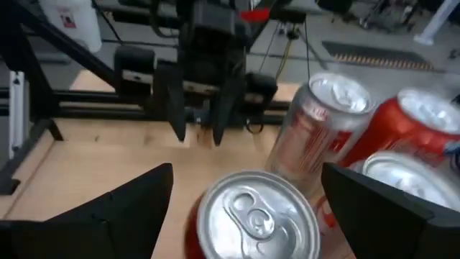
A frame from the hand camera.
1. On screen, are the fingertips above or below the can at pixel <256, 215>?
above
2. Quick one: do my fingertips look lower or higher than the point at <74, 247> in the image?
higher
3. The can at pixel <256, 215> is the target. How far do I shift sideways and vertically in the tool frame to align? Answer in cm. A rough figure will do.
right by 1, down by 4
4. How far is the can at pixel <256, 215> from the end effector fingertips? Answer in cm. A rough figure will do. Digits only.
4
